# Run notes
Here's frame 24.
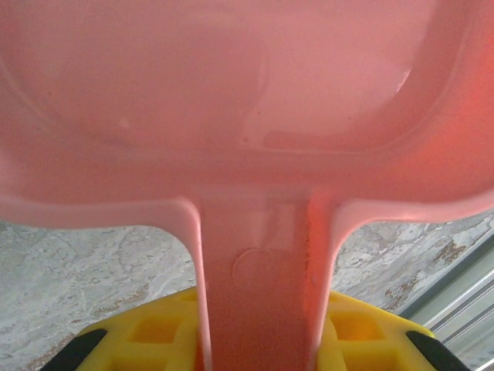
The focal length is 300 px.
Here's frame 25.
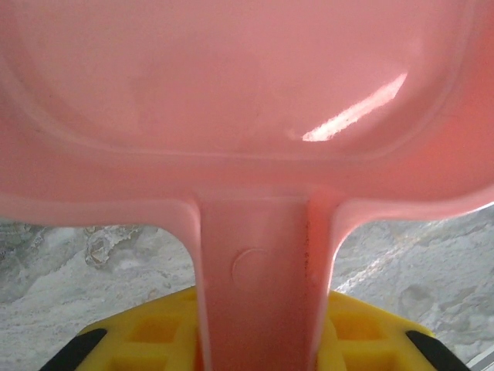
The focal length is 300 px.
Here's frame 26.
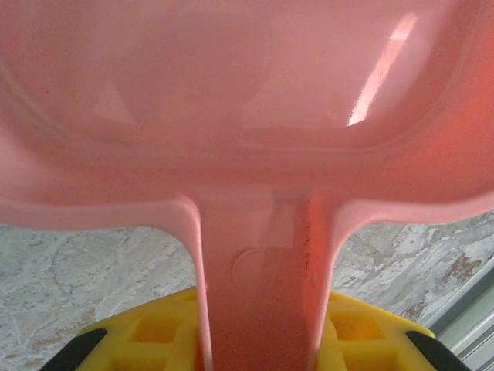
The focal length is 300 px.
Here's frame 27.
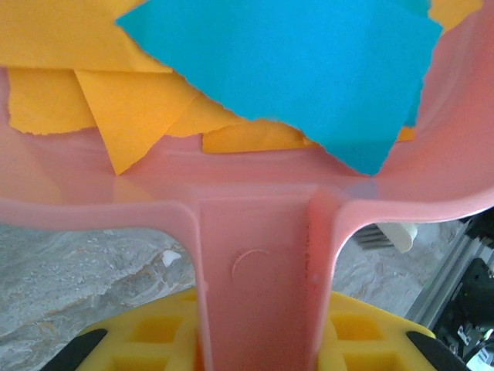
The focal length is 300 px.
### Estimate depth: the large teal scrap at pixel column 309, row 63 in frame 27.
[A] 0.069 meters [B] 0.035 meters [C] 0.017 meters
[A]

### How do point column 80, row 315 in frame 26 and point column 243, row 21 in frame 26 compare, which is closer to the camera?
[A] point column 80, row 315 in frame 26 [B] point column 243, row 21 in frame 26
[B]

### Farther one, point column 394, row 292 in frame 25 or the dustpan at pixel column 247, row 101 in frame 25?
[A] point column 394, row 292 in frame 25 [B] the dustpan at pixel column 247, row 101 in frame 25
[A]

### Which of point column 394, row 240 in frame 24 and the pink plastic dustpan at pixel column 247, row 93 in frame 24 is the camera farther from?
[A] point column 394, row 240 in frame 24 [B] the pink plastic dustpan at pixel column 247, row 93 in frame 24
[A]

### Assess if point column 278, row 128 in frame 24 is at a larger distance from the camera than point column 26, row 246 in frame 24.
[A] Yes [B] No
[B]

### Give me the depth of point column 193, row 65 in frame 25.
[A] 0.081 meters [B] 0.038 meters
[A]

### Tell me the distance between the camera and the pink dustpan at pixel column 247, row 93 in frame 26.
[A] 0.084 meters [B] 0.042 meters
[A]

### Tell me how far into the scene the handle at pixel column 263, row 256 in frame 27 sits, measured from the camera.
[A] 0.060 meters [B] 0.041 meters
[A]

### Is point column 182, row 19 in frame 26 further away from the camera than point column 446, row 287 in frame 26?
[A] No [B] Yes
[A]

